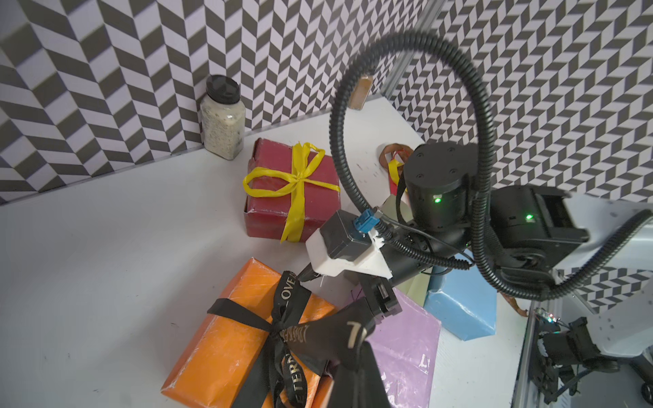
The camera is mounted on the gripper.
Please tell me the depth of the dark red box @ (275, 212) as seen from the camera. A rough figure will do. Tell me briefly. 32cm, roughly.
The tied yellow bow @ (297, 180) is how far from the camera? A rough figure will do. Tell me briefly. Roughly 35cm from the viewpoint.
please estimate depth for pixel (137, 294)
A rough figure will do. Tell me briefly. Depth: 28cm.
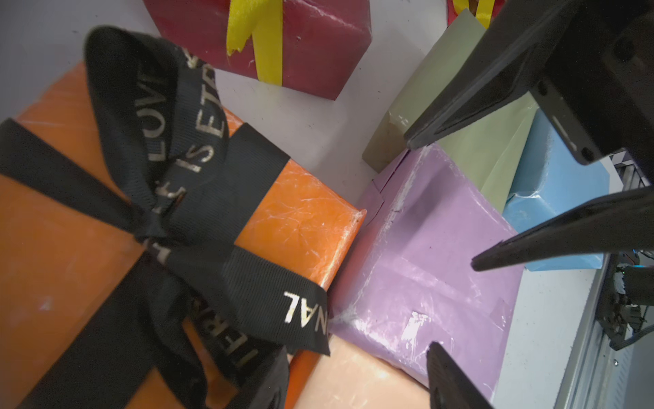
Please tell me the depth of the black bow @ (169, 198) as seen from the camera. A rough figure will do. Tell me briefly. 9cm, roughly.
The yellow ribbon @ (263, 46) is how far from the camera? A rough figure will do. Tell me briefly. Roughly 17cm from the viewpoint.
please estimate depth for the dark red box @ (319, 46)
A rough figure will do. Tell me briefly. Depth: 16cm.
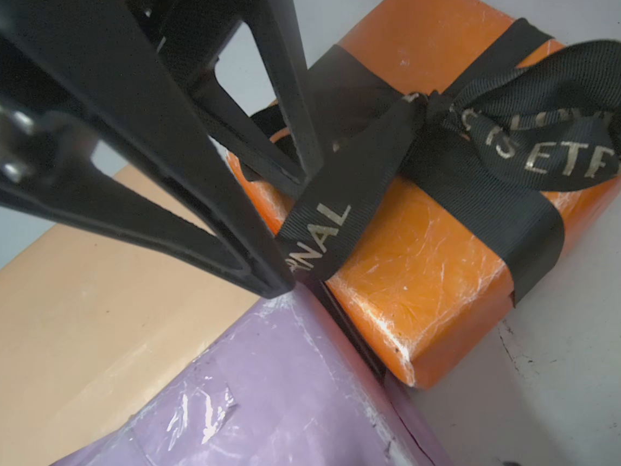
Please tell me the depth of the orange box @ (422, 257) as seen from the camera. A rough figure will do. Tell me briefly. 14cm, roughly.
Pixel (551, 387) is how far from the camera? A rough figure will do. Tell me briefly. Roughly 17cm from the viewpoint.
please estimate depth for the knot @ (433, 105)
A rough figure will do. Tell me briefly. Depth: 16cm.
